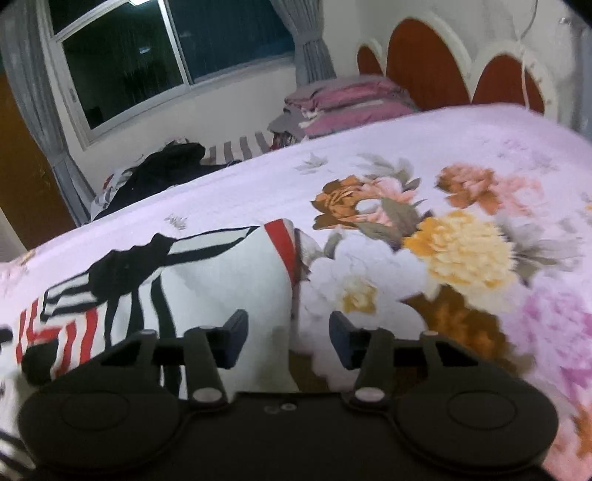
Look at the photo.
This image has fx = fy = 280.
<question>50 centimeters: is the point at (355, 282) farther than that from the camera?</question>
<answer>no</answer>
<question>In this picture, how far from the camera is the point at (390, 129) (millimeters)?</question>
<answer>about 454 millimeters</answer>
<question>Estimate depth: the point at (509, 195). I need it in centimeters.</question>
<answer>about 25.1 centimeters</answer>
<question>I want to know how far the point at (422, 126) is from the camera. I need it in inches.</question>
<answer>about 17.1 inches</answer>
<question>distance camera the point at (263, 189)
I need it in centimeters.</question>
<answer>about 39.5 centimeters</answer>
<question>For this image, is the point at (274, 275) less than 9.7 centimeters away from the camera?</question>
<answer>no</answer>
